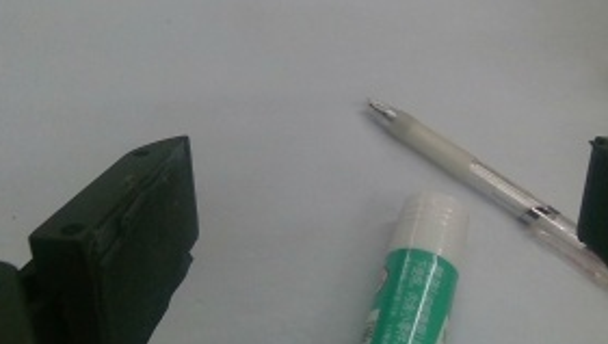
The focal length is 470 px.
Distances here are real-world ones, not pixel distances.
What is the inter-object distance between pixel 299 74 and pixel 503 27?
141 millimetres

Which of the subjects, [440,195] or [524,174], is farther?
[524,174]

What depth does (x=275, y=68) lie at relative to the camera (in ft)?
0.71

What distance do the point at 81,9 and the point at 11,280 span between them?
0.596 ft

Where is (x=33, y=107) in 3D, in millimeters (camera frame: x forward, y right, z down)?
(183, -102, -25)

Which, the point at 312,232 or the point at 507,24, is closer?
the point at 312,232

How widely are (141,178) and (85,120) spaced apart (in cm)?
12.0

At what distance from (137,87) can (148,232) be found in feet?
0.43

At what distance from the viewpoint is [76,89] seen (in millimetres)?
191

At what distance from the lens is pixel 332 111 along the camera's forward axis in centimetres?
20.9

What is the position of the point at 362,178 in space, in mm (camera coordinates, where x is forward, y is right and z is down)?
(193, 24, 3)

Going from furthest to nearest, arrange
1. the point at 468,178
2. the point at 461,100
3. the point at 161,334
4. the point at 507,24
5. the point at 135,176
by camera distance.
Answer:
the point at 507,24, the point at 461,100, the point at 468,178, the point at 161,334, the point at 135,176

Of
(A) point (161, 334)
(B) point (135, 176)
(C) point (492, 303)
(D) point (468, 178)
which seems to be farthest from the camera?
(D) point (468, 178)

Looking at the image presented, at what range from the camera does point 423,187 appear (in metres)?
0.20

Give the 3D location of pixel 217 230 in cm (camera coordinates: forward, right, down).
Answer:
(17.0, -3.0, 2.1)

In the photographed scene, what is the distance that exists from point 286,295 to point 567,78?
20.8 centimetres

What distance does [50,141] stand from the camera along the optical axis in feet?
0.58

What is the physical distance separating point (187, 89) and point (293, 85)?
0.152 ft

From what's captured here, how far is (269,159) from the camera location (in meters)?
0.19

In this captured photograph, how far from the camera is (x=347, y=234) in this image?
17.8cm

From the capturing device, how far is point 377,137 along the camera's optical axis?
0.21 meters

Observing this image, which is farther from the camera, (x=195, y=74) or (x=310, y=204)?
(x=195, y=74)

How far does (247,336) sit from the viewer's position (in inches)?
6.02
